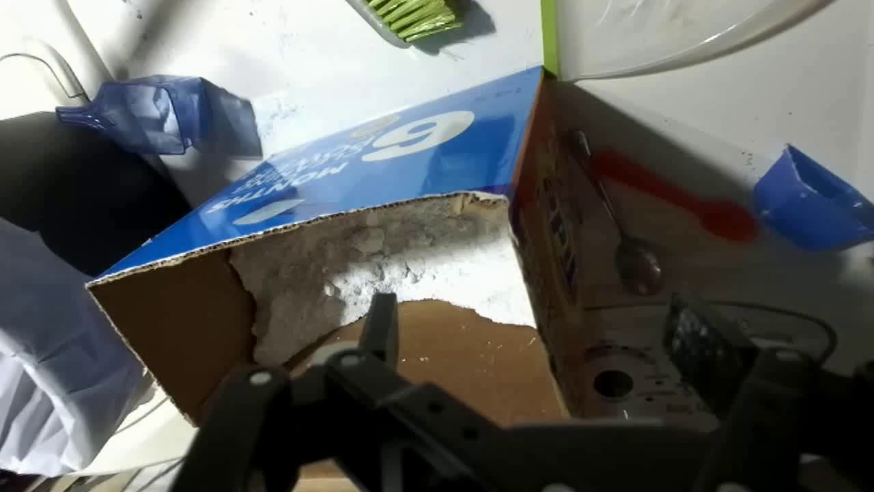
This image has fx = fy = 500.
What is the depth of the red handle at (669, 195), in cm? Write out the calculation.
Physical size: about 16.1 cm
Endpoints: (590, 161), (755, 232)
Size in the image = sqrt((755 - 590)^2 + (232 - 161)^2) = 180 px
Distance = focal length * physical size / size in the image = 500 * 16.1 / 180 = 44.7 cm
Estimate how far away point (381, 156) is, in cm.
31.7
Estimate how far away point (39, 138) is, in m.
0.446
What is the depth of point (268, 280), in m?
0.450
